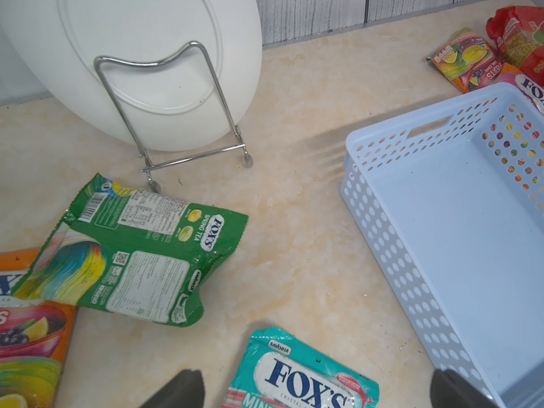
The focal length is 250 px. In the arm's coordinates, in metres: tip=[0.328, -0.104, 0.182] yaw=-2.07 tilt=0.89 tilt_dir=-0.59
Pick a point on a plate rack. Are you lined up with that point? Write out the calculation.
Plate rack: pixel (224, 97)
Going straight down, the gripper lands at: (291, 362)
Offset right in the picture ≈ -0.076 m
Offset up in the picture ≈ 0.225 m
Picture right, in the arm's axes = (cos(yaw), sin(yaw)) = (cos(-2.07), sin(-2.07)) = (-0.479, -0.878)
Picture up, in the arm's axes = (-sin(yaw), cos(yaw)) = (0.878, -0.479)
Move = offset right × picture right + offset up × picture up = -0.076 × (-0.479, -0.878) + 0.225 × (0.878, -0.479) = (0.234, -0.041) m
Target = tip + move = (0.328, -0.104) + (0.234, -0.041) = (0.562, -0.145) m
Distance to move = √(0.234² + (-0.041)²) = 0.238 m
Lined up (within 0.02 m)? 0.238 ≥ 0.02, so no
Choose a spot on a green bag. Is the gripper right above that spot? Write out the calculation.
Green bag: pixel (138, 258)
Going straight down, the gripper lands at: (291, 362)
Offset right in the picture ≈ -0.156 m
Offset up in the picture ≈ 0.089 m
Picture right, in the arm's axes = (cos(yaw), sin(yaw)) = (cos(-2.07), sin(-2.07)) = (-0.479, -0.878)
Picture up, in the arm's axes = (-sin(yaw), cos(yaw)) = (0.878, -0.479)
Move = offset right × picture right + offset up × picture up = -0.156 × (-0.479, -0.878) + 0.089 × (0.878, -0.479) = (0.153, 0.094) m
Target = tip + move = (0.328, -0.104) + (0.153, 0.094) = (0.481, -0.010) m
Distance to move = √(0.153² + 0.094²) = 0.180 m
Lined up (within 0.02 m)? 0.180 ≥ 0.02, so no
